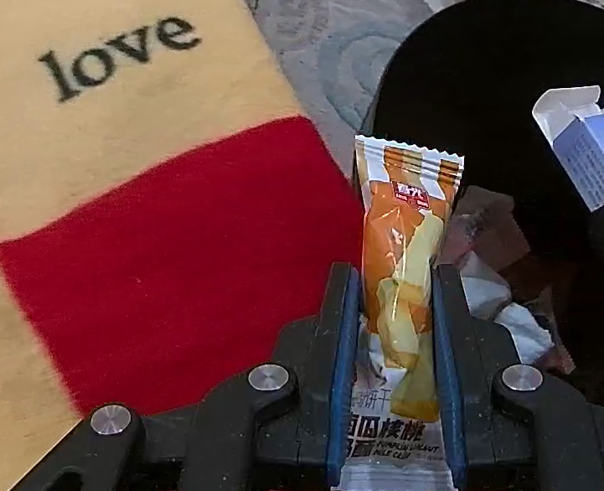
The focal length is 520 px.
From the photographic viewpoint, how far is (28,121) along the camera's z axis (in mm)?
150

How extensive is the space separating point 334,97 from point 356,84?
0.043 m

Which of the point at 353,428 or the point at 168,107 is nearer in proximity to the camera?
the point at 353,428

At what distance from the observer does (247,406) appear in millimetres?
77

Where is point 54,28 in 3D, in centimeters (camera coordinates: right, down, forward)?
(-9.5, -7.4, 16.2)

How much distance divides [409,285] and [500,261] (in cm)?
24.5

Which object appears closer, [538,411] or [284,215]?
[538,411]

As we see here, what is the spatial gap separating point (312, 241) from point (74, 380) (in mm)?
77

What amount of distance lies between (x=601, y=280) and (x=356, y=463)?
0.979 ft

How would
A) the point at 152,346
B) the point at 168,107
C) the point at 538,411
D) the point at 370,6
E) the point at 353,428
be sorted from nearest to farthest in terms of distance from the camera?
the point at 538,411 → the point at 353,428 → the point at 152,346 → the point at 168,107 → the point at 370,6

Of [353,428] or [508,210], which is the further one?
[508,210]

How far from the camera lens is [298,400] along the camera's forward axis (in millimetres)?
80

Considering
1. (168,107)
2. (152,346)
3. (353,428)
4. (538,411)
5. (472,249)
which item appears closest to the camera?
(538,411)

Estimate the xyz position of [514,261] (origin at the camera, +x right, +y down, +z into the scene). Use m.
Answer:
(0.145, 0.014, 0.335)

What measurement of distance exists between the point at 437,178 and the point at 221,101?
73 millimetres

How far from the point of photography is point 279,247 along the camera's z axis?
0.473ft

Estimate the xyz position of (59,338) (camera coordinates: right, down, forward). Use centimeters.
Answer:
(-6.5, 2.7, 12.6)

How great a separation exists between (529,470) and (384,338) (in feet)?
0.150

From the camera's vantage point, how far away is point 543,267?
344 millimetres

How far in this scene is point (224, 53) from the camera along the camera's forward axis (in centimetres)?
16.6

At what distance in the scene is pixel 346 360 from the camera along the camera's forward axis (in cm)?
8.8

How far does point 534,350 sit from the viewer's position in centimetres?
28.8

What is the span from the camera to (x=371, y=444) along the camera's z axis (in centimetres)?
10.1
